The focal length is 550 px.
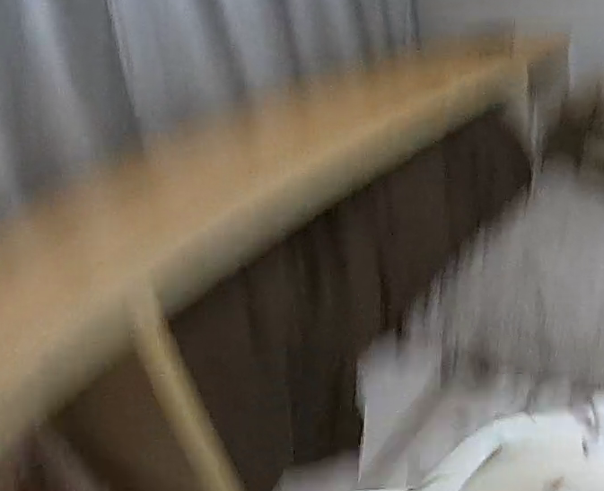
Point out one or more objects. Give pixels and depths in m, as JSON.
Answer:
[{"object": "wooden shelf", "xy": [53, 297], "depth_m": 0.268}]

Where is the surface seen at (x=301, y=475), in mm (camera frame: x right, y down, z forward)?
(-4, 199, 453)

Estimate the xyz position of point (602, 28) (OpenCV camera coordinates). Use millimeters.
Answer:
(562, -468, 927)

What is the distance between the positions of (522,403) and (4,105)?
0.652 metres

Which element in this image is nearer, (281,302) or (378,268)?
(281,302)

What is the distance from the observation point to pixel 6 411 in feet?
0.671

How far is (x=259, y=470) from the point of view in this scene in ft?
1.325

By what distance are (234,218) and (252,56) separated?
550 millimetres

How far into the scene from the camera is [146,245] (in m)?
0.297

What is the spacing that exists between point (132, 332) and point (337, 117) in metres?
0.284

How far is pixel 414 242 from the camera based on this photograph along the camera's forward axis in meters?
0.562

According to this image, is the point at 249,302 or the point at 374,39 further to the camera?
the point at 374,39

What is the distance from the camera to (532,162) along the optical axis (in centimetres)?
86.1

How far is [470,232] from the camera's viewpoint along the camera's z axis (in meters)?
0.664

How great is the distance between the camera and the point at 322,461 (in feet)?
1.528

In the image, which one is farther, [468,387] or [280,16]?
[280,16]

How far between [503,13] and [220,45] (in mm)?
626

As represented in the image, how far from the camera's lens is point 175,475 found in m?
0.344
